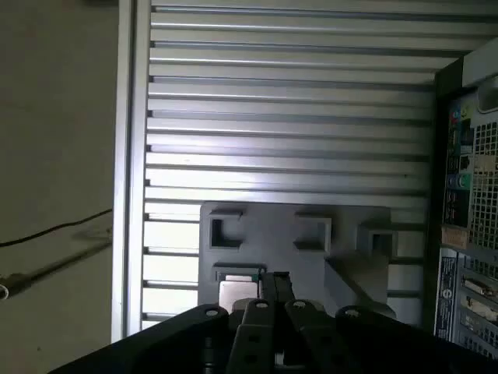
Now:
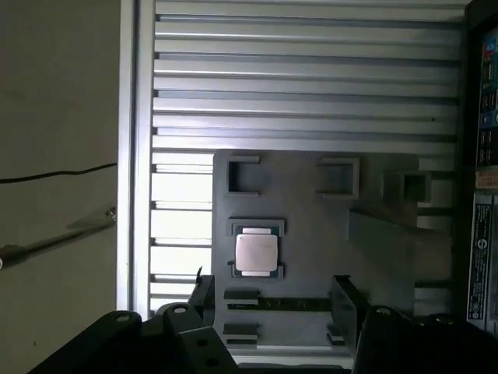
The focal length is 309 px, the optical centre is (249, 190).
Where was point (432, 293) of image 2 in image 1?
hidden
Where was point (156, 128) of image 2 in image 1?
[149, 180]
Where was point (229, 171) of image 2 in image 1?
[213, 227]
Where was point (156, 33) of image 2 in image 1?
[149, 92]
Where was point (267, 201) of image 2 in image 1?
[249, 249]
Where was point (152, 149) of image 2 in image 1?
[144, 199]
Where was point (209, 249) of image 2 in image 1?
[196, 291]
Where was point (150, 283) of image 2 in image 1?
[142, 321]
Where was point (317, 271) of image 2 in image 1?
hidden
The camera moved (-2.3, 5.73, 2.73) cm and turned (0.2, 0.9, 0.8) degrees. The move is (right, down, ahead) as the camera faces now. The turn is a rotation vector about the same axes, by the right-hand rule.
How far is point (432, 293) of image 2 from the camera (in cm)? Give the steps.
In image 1: hidden, so can't triangulate
Estimated depth ≈ 33.3 cm
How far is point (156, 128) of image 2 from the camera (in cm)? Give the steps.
In image 1: (149, 180)
Lens distortion: small
Without the rotation = (149, 180) rotated by (-0.2, -0.9, -0.8) degrees = (143, 182)
Disparity in y = 182 − 128 = 54 px
Pixels from centre = 182 − 190 = -8 px
Depth = (focal length × move down − pixels from centre × move ahead) ÷ disparity = (309 × 5.73 − (-8) × 2.73) ÷ 54 = (1770.57 − (-21.84)) ÷ 54 = 1792.41 ÷ 54 = 33.2 cm
